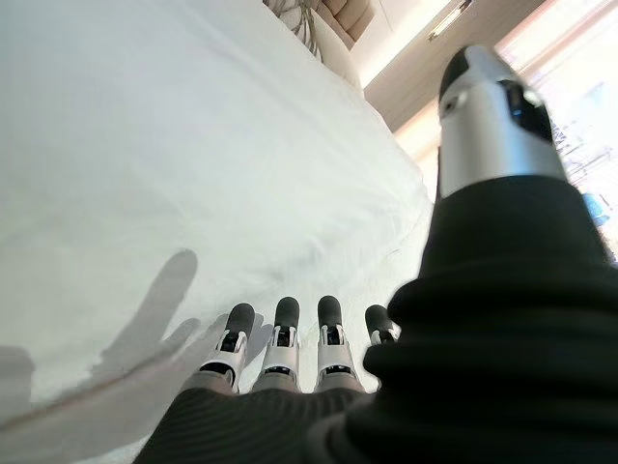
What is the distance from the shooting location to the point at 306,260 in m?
0.244

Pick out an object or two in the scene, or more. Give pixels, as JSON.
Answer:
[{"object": "tufted headboard", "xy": [338, 14]}]

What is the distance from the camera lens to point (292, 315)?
15.1 centimetres

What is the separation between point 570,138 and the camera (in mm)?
1721

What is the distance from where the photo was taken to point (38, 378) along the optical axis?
0.469 feet

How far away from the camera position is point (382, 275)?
0.325m

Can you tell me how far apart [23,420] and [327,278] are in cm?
19.5

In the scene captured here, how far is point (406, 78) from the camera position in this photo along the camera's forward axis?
1792 millimetres

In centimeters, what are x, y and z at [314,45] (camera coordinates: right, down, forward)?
(2.5, -76.6, 118.4)

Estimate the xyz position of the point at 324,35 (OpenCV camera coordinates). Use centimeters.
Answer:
(7.0, -84.0, 123.2)

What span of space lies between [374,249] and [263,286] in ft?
0.542

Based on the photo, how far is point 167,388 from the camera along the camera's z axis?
159 mm

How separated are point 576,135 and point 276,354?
2.321 meters

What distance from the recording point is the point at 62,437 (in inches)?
5.50

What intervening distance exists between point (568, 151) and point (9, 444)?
7.858 feet
